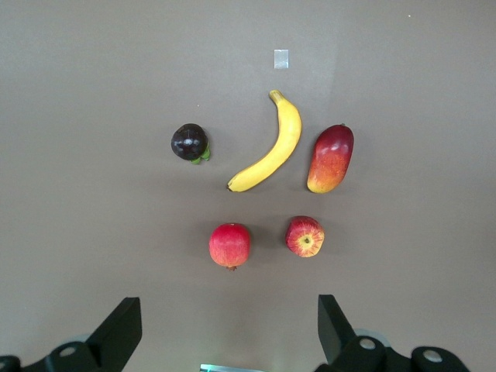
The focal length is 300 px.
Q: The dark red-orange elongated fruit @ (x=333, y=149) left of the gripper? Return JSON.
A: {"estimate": false}
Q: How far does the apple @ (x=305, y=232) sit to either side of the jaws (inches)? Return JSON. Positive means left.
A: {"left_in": -4.1}
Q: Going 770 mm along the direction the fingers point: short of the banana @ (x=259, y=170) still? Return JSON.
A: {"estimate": false}
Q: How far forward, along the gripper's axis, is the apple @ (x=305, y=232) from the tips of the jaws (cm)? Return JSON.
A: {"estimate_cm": 34.7}
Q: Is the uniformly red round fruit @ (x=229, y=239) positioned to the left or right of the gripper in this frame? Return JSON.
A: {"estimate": "left"}
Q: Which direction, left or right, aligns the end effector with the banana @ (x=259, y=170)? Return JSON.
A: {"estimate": "right"}
